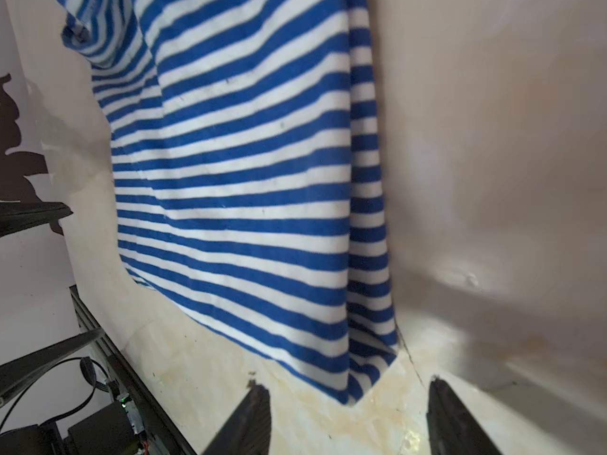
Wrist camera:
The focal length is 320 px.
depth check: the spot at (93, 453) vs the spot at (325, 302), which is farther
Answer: spot at (93, 453)
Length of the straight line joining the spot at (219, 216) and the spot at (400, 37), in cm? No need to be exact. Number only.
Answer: 10
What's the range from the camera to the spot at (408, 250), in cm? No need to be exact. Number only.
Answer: 10
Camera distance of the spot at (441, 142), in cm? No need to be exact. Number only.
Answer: 8
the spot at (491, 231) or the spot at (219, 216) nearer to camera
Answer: spot at (491, 231)
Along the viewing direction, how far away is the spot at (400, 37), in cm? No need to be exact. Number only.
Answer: 8
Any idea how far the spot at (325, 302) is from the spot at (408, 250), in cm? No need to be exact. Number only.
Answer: 3
